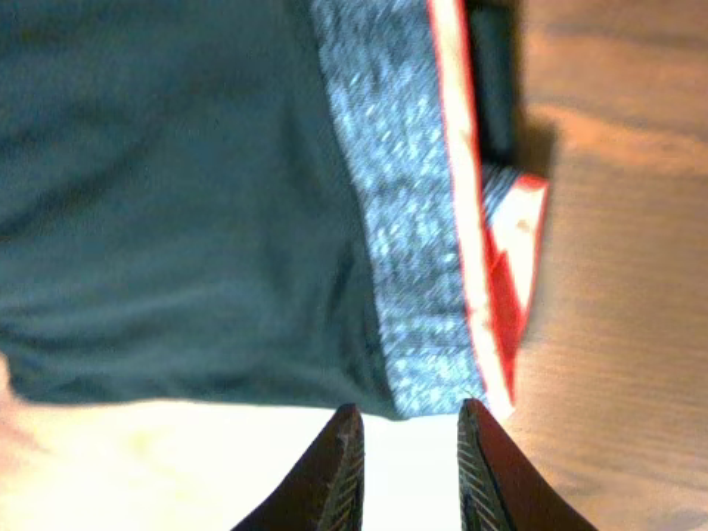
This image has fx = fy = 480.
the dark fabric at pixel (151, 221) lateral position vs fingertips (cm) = 12.4 to the left
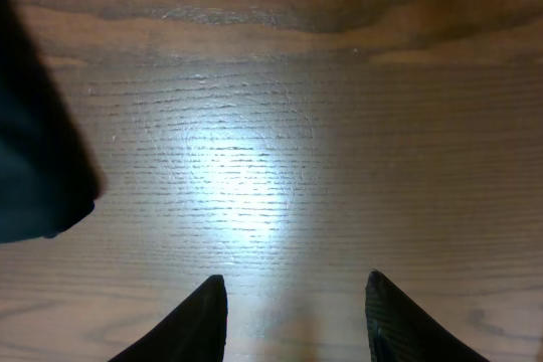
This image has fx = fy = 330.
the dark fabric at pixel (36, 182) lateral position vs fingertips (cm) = 13.6 to the left
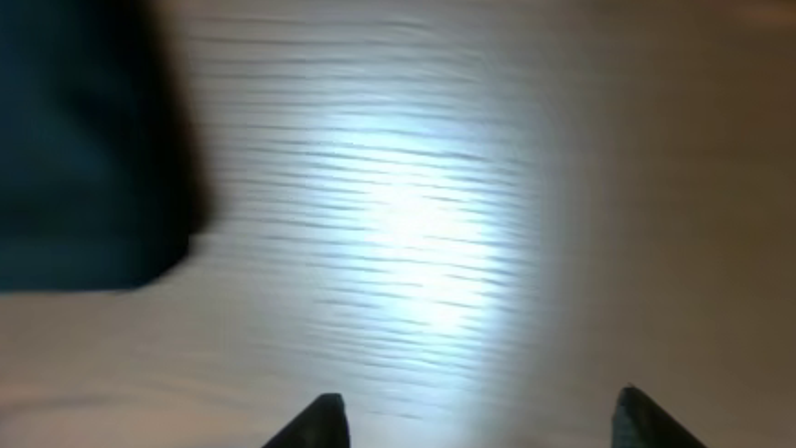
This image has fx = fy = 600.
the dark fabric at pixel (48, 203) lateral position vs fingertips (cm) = 14.7 to the left
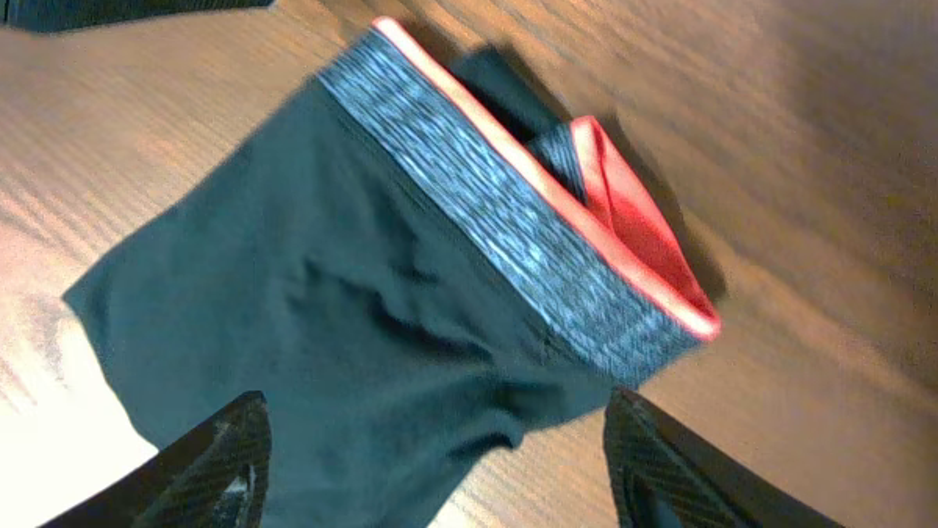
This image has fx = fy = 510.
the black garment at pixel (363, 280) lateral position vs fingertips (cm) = 3.5 to the left
